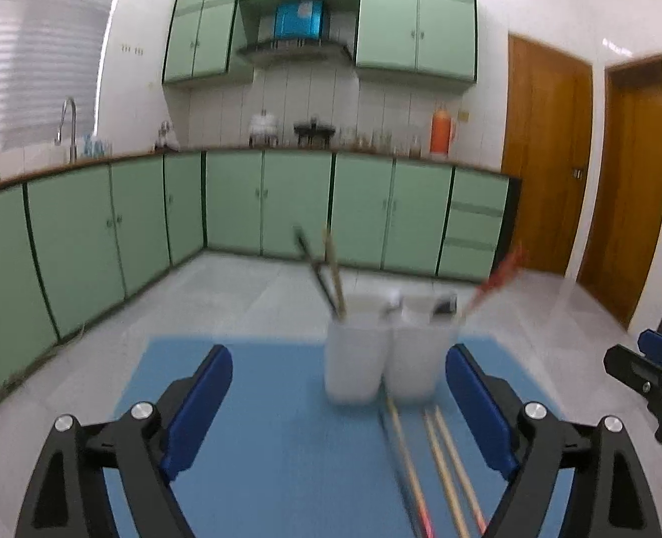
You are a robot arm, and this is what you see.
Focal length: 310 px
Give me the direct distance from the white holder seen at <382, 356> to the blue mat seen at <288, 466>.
Roughly 15.3 cm in a straight line.
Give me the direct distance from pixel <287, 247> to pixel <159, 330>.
Roughly 105.9 cm in a straight line.
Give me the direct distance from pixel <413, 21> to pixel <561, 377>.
Roughly 217.8 cm in a straight line.
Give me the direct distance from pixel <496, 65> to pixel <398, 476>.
Roughly 267.9 cm in a straight line.
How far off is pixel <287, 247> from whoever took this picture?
Approximately 207.4 cm.
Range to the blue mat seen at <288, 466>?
About 25.3 cm.
